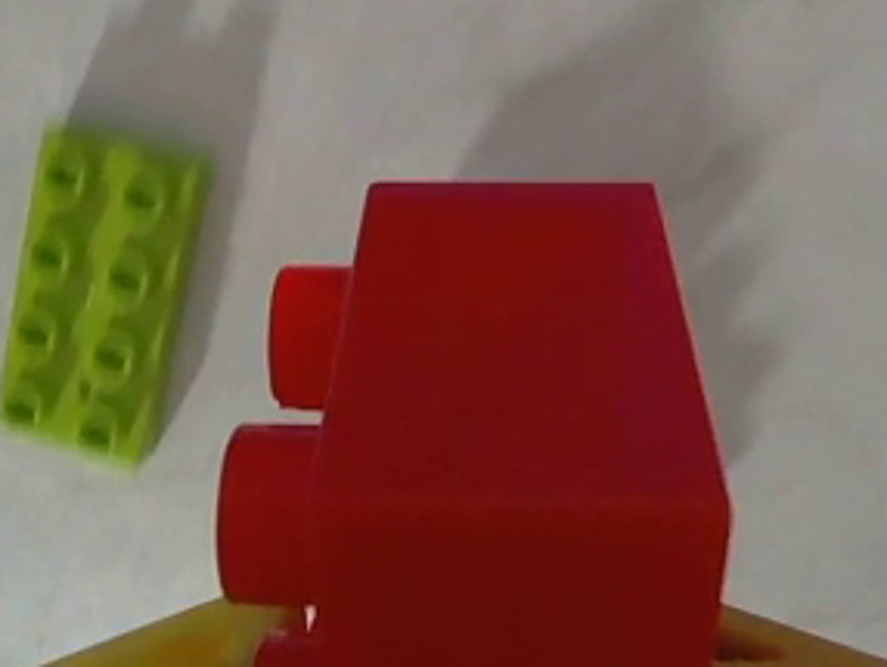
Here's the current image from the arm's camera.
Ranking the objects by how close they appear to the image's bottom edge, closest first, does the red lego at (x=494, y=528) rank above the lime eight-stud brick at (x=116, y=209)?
yes
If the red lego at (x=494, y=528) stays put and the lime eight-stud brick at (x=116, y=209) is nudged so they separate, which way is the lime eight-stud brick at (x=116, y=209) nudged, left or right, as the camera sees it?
left
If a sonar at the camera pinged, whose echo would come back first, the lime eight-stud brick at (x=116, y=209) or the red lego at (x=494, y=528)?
the red lego
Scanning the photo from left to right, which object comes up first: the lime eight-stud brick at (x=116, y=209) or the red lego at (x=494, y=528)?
the lime eight-stud brick
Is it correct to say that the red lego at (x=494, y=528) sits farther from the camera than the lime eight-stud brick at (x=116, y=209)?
no
